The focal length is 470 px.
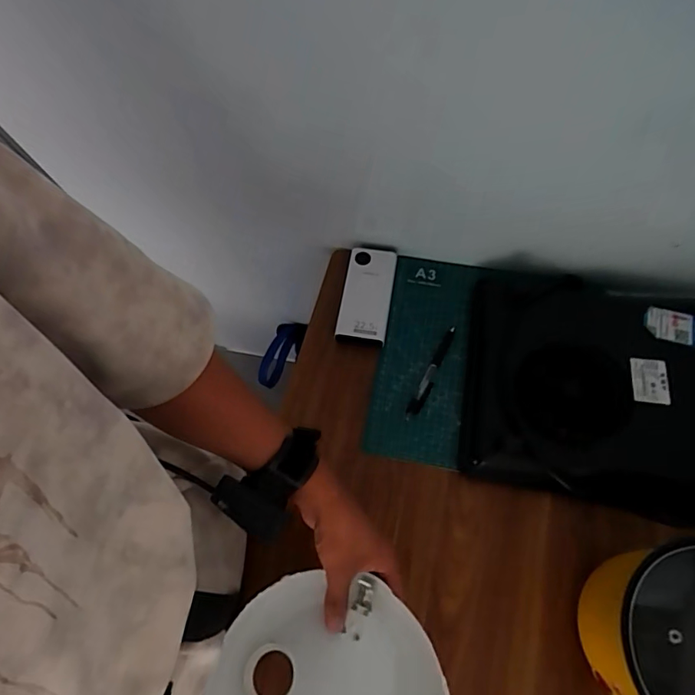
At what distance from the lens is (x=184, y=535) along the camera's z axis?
30.8 centimetres

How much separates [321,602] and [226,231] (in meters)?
0.665

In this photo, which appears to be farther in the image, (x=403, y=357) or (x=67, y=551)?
(x=403, y=357)

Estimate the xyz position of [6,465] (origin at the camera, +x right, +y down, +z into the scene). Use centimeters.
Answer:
(-16.0, 5.5, 22.2)

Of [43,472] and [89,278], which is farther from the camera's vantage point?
[89,278]

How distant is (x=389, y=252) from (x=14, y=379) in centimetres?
54.2

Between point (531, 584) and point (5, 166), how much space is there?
1.933 ft

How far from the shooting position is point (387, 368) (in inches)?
24.98

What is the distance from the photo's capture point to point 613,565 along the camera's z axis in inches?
20.10

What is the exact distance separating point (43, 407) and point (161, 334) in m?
0.104

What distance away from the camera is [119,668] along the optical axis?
0.274 metres

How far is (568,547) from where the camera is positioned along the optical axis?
21.30 inches

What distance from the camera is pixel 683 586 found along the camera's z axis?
473 millimetres

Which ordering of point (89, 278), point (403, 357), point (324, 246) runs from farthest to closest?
1. point (324, 246)
2. point (403, 357)
3. point (89, 278)

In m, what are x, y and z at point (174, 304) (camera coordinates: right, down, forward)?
(-0.123, -0.030, 0.337)

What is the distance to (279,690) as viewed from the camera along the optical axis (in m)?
0.427

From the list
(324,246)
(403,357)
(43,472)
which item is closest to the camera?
(43,472)

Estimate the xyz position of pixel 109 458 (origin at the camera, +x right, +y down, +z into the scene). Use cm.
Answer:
(-14.2, 6.6, 28.3)

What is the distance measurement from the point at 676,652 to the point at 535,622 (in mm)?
128

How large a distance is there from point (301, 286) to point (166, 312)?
0.689 meters

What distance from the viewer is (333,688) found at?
419mm

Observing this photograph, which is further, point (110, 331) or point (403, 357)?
point (403, 357)

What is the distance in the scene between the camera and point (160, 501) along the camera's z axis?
1.016 feet
